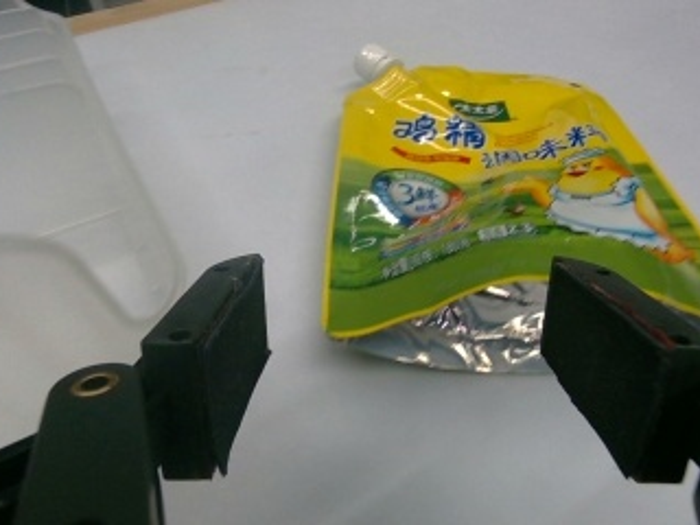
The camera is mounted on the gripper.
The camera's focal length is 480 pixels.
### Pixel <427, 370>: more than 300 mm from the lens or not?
no

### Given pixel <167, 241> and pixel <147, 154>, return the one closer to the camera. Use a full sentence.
Checking pixel <167, 241> against pixel <147, 154>, the one with less depth is pixel <167, 241>.

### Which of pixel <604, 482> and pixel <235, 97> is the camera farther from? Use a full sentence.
Ranking pixel <604, 482> and pixel <235, 97> by depth, the farther comes out as pixel <235, 97>.

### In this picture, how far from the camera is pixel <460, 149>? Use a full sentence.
By my estimate, pixel <460, 149> is 237 mm from the camera.

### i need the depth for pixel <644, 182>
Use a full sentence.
The depth of pixel <644, 182> is 194 mm.

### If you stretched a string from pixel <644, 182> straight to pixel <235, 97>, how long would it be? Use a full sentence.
In the real scene, pixel <644, 182> and pixel <235, 97> are separated by 222 mm, point to point.

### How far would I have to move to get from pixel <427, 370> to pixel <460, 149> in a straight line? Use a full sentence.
Pixel <427, 370> and pixel <460, 149> sit about 121 mm from each other.

